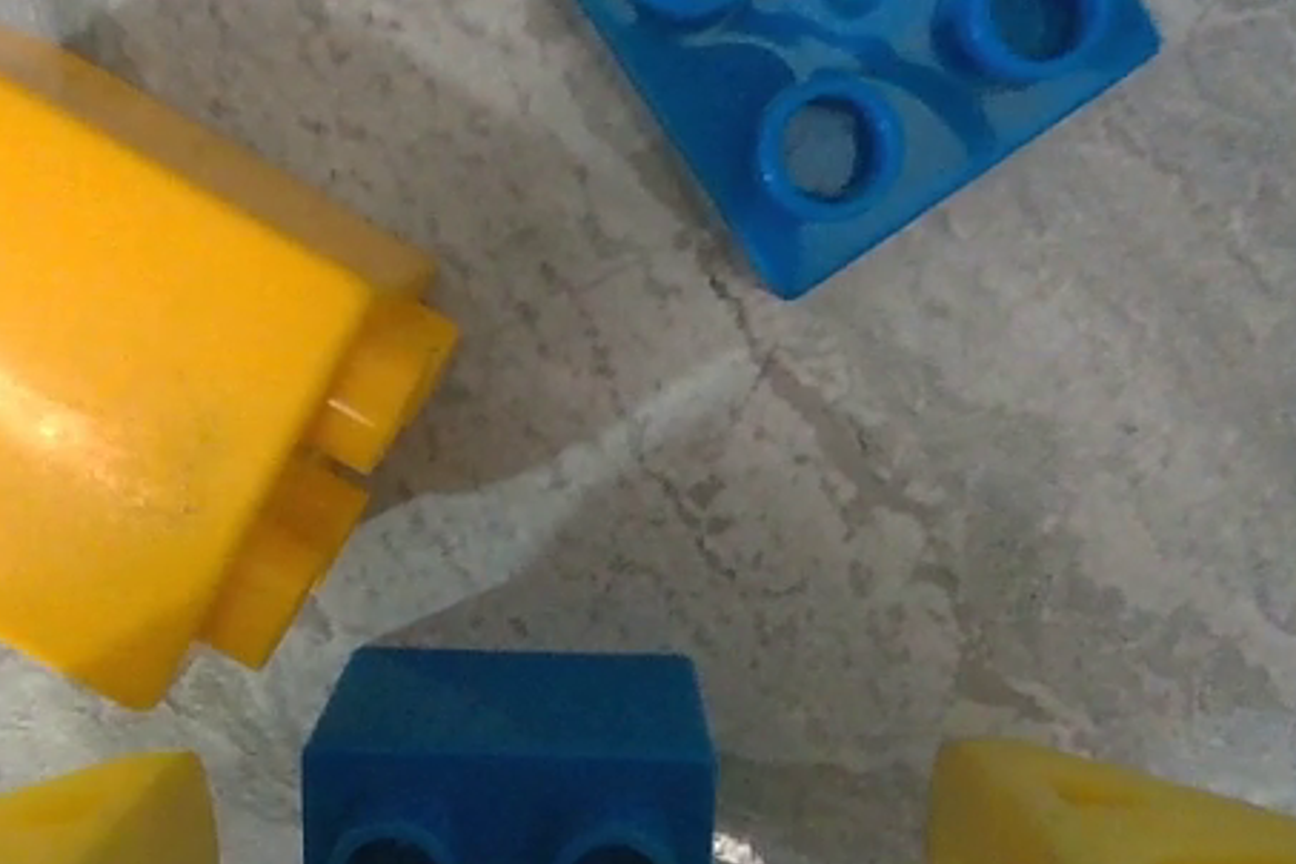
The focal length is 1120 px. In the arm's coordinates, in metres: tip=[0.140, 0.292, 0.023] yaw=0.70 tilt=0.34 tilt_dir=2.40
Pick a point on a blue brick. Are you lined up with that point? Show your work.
Blue brick: pixel (504, 819)
Going straight down, the gripper lands at: (571, 799)
Gap right in the picture: about -0.004 m
Gap up in the picture: about 0.002 m
Picture right, in the arm's axes = (cos(yaw), sin(yaw)) = (cos(0.70), sin(0.70)) = (0.765, 0.644)
Picture up, in the arm's axes = (-sin(yaw), cos(yaw)) = (-0.644, 0.765)
Move = gap right * picture right + gap up * picture up = -0.004 * (0.765, 0.644) + 0.002 * (-0.644, 0.765) = (-0.004, -0.001) m
Target = tip + move = (0.140, 0.292) + (-0.004, -0.001) = (0.136, 0.291) m
Distance to move = sqrt((-0.004)^2 + (-0.001)^2) = 0.004 m
Lined up (within 0.02 m)? 0.004 < 0.02, so yes
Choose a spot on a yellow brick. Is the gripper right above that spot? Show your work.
Yellow brick: pixel (27, 419)
Going straight down, the gripper lands at: (571, 799)
Gap right in the picture: about -0.031 m
Gap up in the picture: about 0.036 m
Picture right, in the arm's axes = (cos(yaw), sin(yaw)) = (cos(0.70), sin(0.70)) = (0.765, 0.644)
Picture up, in the arm's axes = (-sin(yaw), cos(yaw)) = (-0.644, 0.765)
Move = gap right * picture right + gap up * picture up = -0.031 * (0.765, 0.644) + 0.036 * (-0.644, 0.765) = (-0.047, 0.008) m
Target = tip + move = (0.140, 0.292) + (-0.047, 0.008) = (0.093, 0.300) m
Distance to move = sqrt((-0.047)^2 + 0.008^2) = 0.048 m
Lined up (within 0.02 m)? 0.048 >= 0.02, so no
